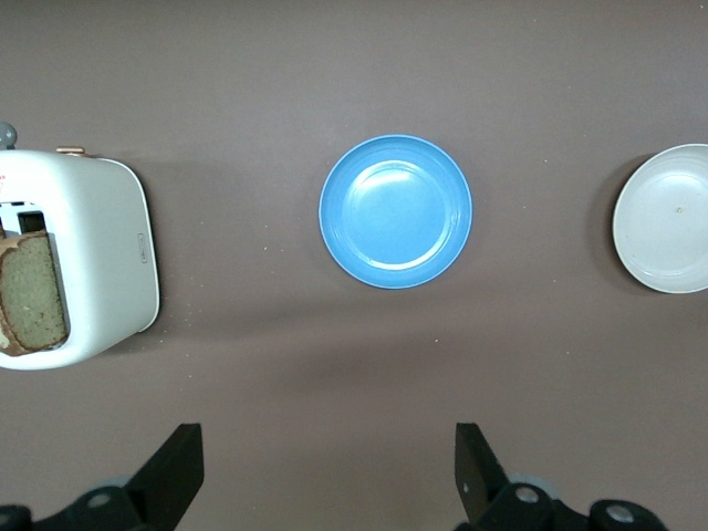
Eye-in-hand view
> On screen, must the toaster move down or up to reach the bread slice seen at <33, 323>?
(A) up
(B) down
B
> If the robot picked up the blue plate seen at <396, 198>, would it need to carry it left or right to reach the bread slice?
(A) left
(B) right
A
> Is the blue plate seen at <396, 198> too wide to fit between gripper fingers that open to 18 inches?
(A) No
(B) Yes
A
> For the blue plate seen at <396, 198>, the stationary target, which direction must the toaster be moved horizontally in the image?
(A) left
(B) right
B
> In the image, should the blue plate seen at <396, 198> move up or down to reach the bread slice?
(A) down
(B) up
A
